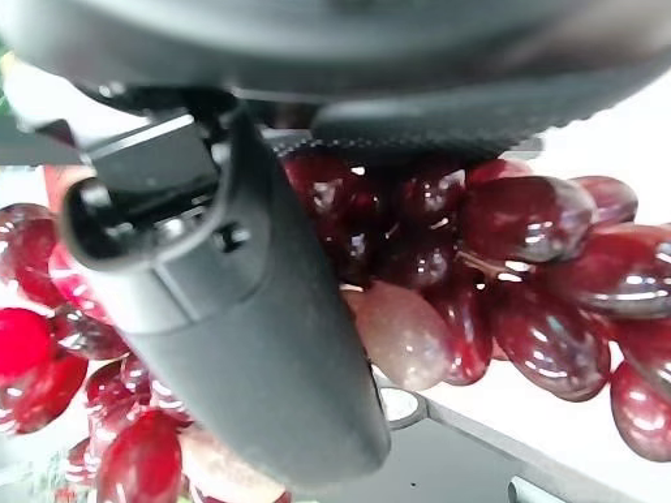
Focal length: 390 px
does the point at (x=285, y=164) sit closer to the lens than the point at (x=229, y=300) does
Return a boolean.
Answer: false
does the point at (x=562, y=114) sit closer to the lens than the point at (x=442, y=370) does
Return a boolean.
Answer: true
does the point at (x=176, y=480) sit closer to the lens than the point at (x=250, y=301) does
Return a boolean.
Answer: false
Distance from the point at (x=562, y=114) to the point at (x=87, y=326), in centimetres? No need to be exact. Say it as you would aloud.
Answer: eleven centimetres
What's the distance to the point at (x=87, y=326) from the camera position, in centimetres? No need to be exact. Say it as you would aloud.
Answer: ten centimetres
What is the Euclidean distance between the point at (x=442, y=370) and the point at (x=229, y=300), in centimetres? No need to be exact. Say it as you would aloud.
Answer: six centimetres
